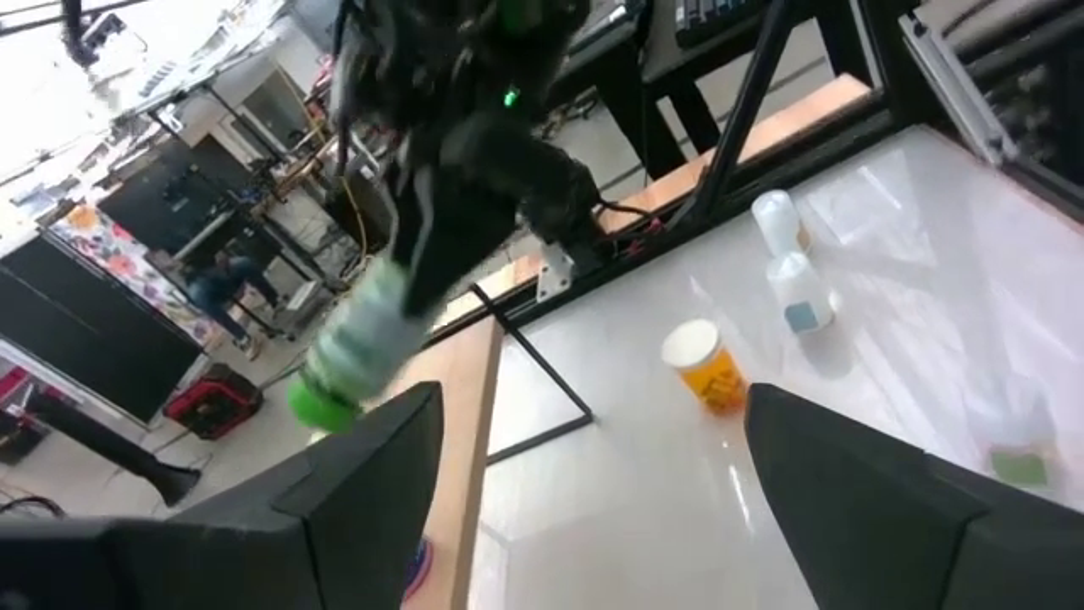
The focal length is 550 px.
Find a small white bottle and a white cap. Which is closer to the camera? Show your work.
Small white bottle: pixel (776, 217), depth: about 47.4 cm
White cap: pixel (690, 344), depth: about 40.5 cm
Depths: 40.5 < 47.4
Closer to the camera: white cap
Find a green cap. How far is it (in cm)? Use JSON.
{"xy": [322, 412], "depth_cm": 30.6}
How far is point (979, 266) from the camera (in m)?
0.39
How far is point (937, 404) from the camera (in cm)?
34.0
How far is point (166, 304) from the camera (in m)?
3.81
